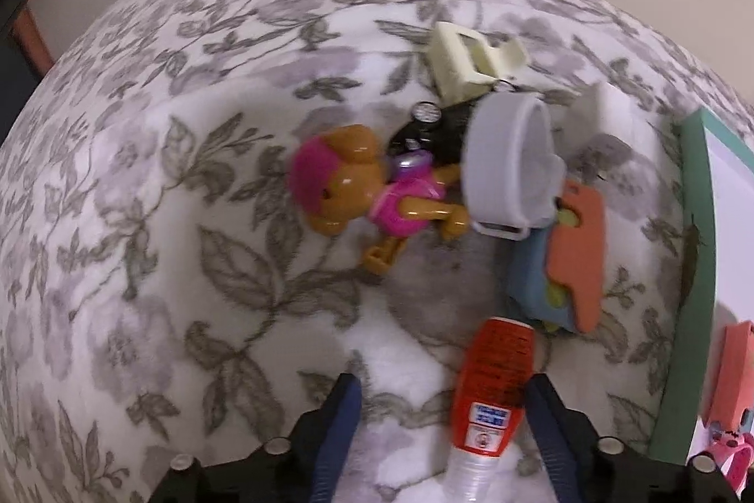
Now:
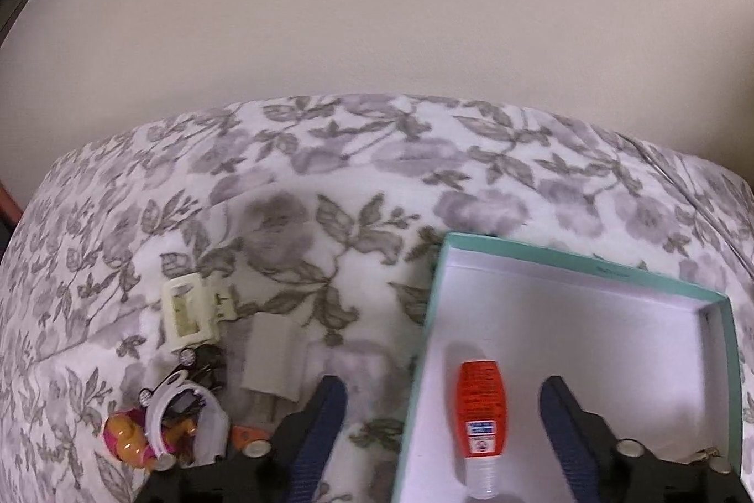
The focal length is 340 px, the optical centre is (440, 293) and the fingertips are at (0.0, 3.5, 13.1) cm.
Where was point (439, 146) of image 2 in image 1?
[647, 49]
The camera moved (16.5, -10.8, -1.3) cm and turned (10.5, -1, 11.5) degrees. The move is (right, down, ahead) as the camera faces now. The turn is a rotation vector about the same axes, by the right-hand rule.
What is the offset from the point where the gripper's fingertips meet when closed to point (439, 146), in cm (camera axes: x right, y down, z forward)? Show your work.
In image 1: (647, 49)
Lens distortion: too large to triangulate
Depth ≈ 27.8 cm
Right of the camera ≈ -0.1 cm
Down from the camera ≈ -12.8 cm
Offset = (right, down, depth) − fingertips = (-0.1, -12.8, 27.8) − (0.0, 3.5, 13.1) = (-0.1, -16.3, 14.7) cm
Between the fingers? no
